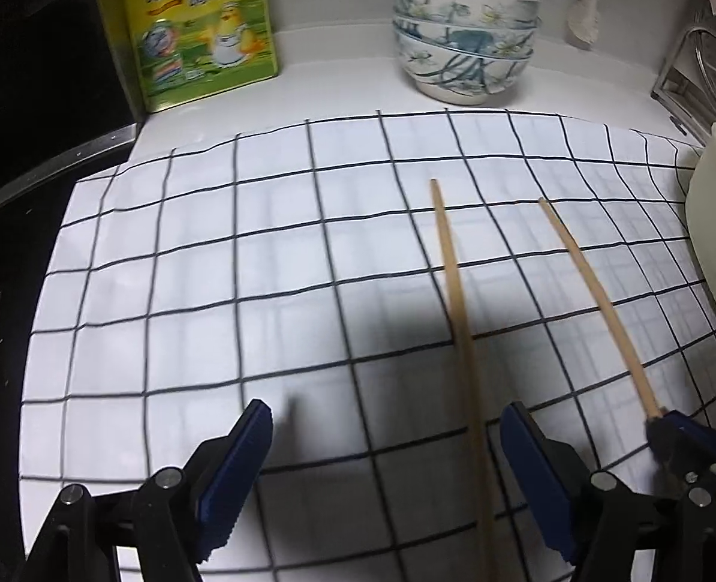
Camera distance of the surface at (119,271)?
17.4 centimetres

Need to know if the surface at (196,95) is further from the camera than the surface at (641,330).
yep

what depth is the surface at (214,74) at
27.1 centimetres

